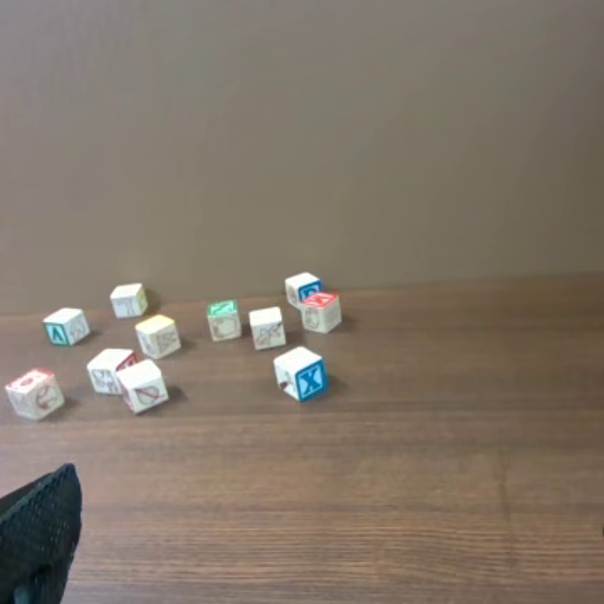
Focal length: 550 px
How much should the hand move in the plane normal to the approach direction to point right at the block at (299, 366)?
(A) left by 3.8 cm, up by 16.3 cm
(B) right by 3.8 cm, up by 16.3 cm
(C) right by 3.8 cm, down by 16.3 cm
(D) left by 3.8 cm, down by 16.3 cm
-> (D) left by 3.8 cm, down by 16.3 cm
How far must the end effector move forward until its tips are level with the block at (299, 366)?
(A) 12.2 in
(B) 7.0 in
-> (A) 12.2 in
